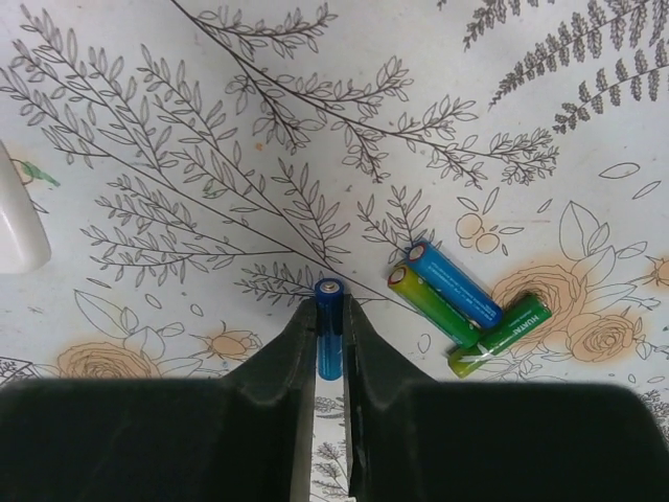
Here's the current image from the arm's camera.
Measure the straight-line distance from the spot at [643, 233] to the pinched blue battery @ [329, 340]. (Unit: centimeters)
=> 11.7
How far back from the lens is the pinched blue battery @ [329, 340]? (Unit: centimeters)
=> 14.9
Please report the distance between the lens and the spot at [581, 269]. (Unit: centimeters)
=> 15.0
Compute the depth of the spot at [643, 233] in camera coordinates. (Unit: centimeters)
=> 14.2
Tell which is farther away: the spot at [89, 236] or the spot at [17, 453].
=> spot at [89, 236]
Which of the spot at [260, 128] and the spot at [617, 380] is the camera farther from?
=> spot at [617, 380]
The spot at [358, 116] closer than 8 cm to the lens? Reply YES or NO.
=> NO
